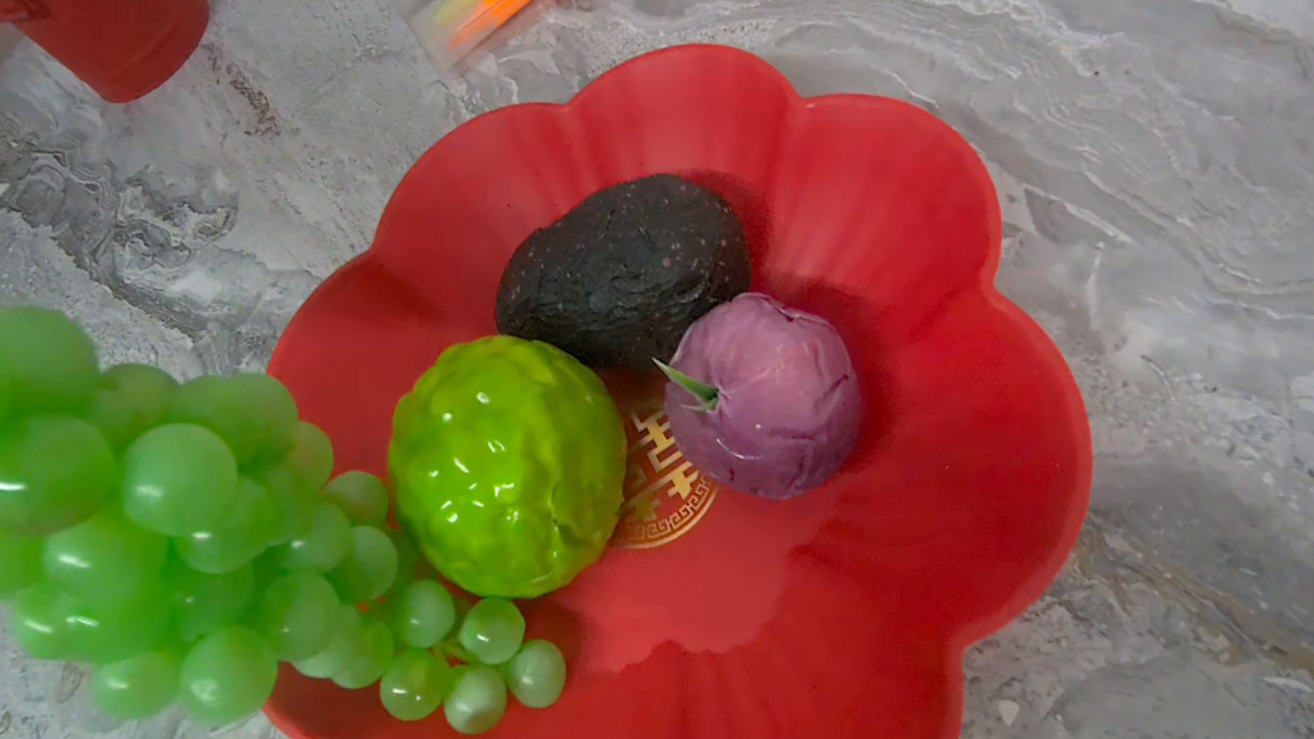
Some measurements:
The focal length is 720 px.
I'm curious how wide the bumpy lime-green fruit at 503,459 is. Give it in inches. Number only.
2.7
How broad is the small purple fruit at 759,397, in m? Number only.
0.055
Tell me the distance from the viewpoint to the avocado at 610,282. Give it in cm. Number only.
23.1
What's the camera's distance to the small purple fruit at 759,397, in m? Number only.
0.198
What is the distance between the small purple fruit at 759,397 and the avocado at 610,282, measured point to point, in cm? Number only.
6.5
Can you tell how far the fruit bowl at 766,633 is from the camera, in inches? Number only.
8.7
